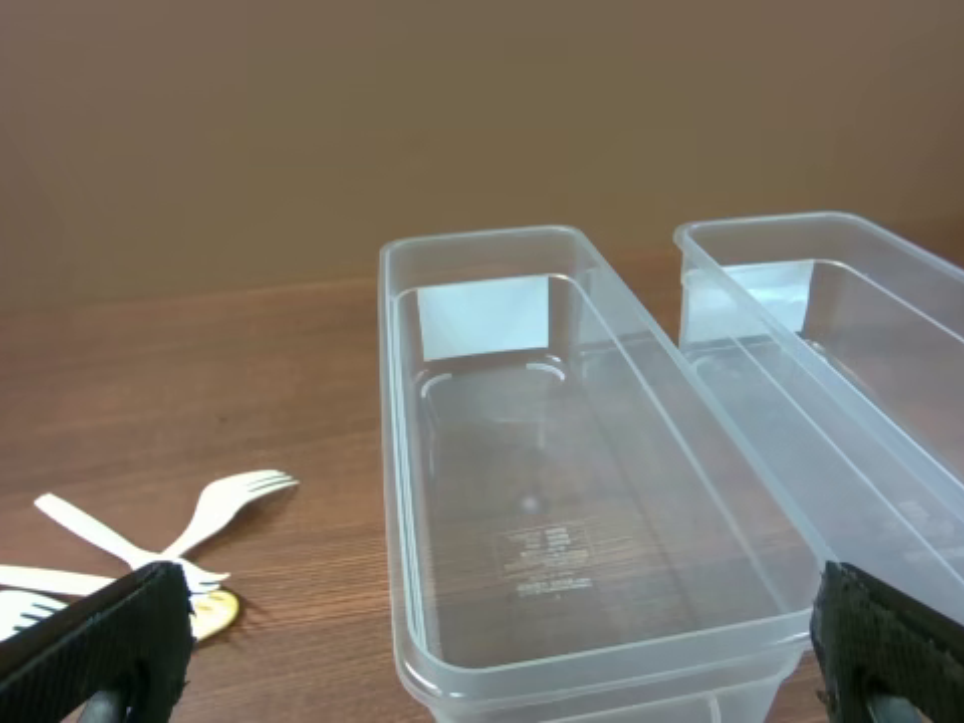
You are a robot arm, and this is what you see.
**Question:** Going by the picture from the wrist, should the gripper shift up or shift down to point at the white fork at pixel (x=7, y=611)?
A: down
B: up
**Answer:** A

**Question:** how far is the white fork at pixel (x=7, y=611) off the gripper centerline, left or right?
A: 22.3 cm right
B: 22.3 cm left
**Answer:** B

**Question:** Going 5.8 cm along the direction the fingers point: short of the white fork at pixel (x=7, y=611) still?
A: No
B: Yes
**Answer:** B

